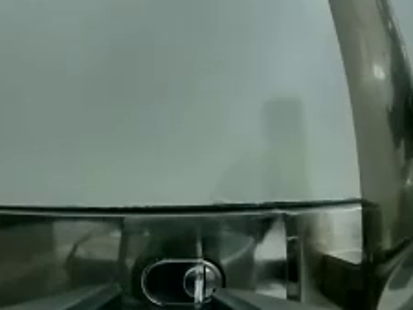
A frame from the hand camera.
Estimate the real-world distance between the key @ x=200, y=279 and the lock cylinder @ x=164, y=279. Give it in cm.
roughly 1.8cm
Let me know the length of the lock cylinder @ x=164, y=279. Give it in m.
I make the lock cylinder @ x=164, y=279 about 0.040m.
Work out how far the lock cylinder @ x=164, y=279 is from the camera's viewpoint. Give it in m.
About 0.128m.
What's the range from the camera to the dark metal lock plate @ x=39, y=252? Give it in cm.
It's roughly 13.7cm from the lens.
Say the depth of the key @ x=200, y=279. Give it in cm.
Depth: 12.6cm.
